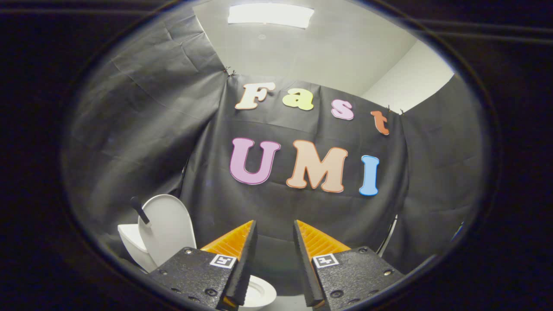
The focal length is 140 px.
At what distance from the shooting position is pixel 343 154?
2.598 feet

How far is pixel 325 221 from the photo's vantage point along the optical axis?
25.57 inches

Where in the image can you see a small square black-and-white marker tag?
[223,260]

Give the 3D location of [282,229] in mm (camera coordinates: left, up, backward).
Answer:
(-12, -426, -643)

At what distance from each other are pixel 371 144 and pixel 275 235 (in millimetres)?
902

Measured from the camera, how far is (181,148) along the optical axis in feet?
2.223

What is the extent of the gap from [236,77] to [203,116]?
733mm

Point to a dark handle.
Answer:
(139, 209)

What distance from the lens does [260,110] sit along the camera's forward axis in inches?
37.12

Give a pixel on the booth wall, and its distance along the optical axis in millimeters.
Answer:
[277, 203], 697 millimeters

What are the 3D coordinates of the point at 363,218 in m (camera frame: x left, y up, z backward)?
(-0.483, -0.403, -0.634)

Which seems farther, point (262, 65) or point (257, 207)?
point (262, 65)

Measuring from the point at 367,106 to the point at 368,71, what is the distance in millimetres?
1439

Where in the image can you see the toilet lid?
[166, 229]

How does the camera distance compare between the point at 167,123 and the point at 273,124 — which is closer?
the point at 167,123

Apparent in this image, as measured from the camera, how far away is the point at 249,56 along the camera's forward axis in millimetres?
1797

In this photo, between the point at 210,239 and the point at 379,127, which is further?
the point at 379,127

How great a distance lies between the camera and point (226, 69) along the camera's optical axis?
1.048 meters

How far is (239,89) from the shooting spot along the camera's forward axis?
1059 mm

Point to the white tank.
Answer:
(130, 242)

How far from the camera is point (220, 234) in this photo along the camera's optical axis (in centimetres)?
61.9

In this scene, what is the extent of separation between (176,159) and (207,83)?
2.428 ft
